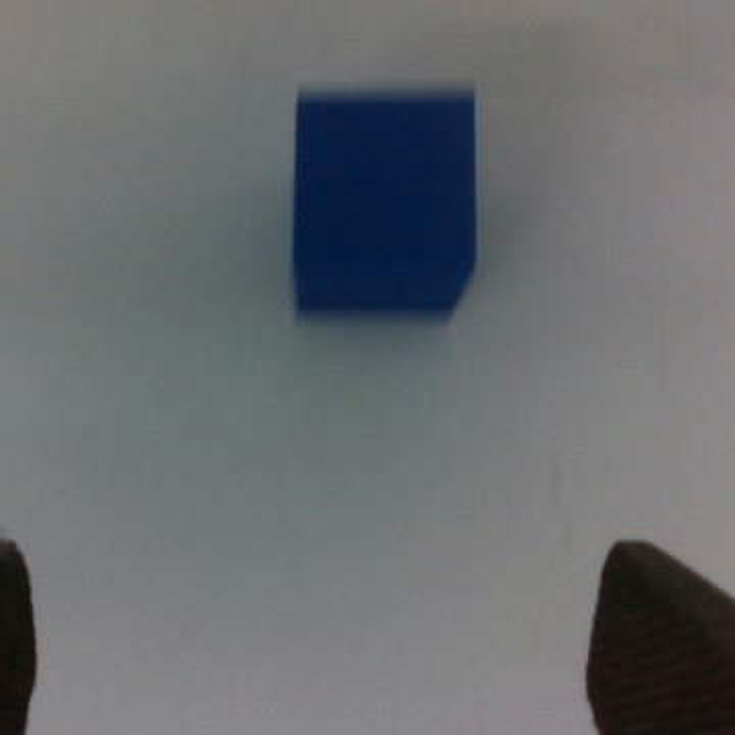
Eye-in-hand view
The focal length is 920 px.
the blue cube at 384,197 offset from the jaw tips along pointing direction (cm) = 15
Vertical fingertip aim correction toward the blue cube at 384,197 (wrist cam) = up
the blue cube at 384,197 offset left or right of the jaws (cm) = right by 3
